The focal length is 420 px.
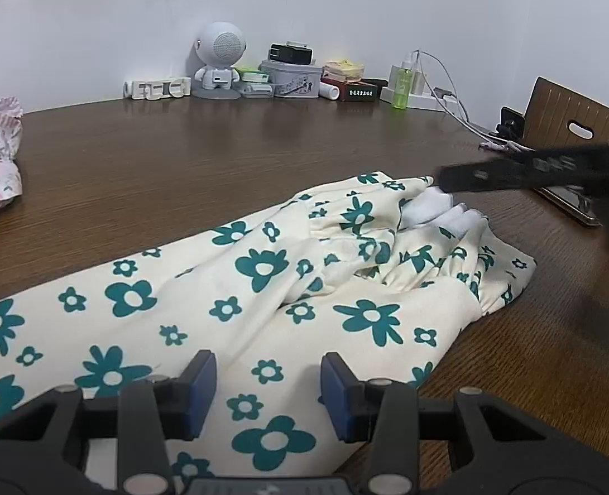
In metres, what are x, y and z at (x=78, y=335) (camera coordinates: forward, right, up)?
(0.161, -0.100, -0.039)

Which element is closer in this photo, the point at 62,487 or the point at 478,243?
the point at 62,487

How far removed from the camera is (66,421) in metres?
0.070

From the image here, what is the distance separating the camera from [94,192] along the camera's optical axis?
30.3 centimetres

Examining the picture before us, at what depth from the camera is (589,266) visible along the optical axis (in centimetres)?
34.1

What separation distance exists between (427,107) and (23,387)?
93.9cm

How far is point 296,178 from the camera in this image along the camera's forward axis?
383mm

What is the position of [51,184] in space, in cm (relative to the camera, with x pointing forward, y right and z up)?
(30.3, -21.4, 5.6)

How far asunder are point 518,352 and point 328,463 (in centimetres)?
14.7

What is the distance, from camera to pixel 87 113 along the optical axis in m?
0.512

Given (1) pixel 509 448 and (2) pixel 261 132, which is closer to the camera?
(1) pixel 509 448

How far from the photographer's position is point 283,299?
197 mm

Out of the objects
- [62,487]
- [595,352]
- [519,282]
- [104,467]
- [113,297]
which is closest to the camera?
[62,487]

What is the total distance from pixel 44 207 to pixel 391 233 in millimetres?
252

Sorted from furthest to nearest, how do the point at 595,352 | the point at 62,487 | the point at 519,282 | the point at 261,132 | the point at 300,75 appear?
1. the point at 300,75
2. the point at 261,132
3. the point at 519,282
4. the point at 595,352
5. the point at 62,487

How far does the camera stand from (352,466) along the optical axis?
140mm

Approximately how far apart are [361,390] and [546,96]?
1.357 metres

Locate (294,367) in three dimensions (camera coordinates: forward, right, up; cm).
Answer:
(16.6, -0.4, -4.9)

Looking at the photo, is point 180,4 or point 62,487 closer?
point 62,487

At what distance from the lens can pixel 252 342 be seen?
17.6cm

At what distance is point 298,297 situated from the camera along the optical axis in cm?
20.2

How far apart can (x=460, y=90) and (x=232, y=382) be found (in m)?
1.315

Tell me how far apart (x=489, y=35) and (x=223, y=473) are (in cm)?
148.8
